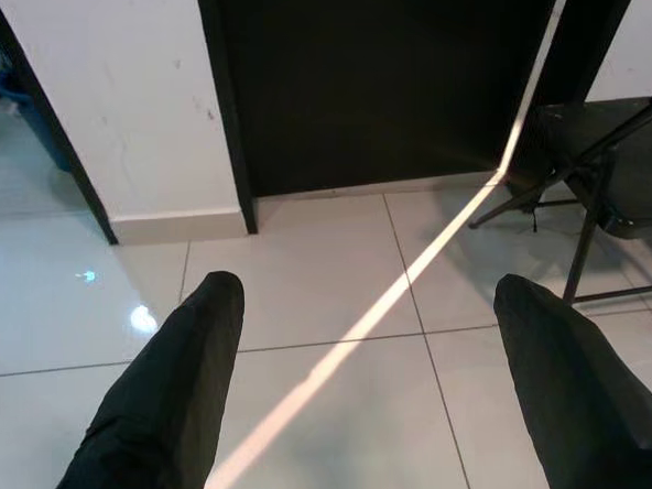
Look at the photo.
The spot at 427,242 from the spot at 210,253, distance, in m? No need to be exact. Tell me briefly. distance from the spot at 427,242 to the spot at 210,253 is roughly 0.57 m
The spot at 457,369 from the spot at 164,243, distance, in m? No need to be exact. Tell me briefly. distance from the spot at 457,369 to the spot at 164,243 is roughly 0.78 m
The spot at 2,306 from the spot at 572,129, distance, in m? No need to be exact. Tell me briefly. distance from the spot at 2,306 to the spot at 572,129 is roughly 1.29 m
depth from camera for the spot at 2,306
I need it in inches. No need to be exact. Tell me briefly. Along the camera's viewing axis, the spot at 2,306 is 41 in out.
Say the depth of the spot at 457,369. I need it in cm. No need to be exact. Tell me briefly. The camera is separated from the spot at 457,369 by 94 cm.
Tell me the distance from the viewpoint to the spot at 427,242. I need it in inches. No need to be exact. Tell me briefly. The spot at 427,242 has a depth from the camera of 47 in.
